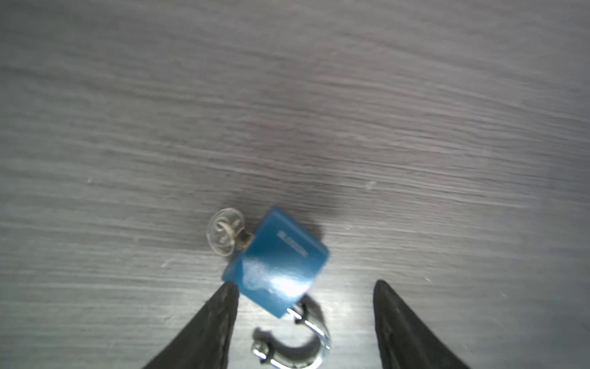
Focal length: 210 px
### What move in the plane at right angles to the fingers makes the tool tip face the open blue padlock at (277, 261) head-on, in centimetres?
Left 1.2cm, up 0.5cm

### sideways and vertical correction to aim the gripper at the shackle at (325, 340), in centimetres?
Right 1.5cm, down 5.3cm

### Give me the depth of the shackle at (325, 340). [centimetres]
Roughly 12.6cm

